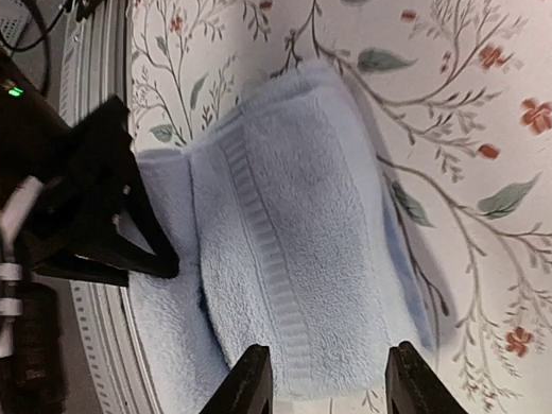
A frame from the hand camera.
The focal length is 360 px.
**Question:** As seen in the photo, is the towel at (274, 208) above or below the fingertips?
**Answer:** Above

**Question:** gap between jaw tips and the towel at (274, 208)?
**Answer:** Around 104 mm

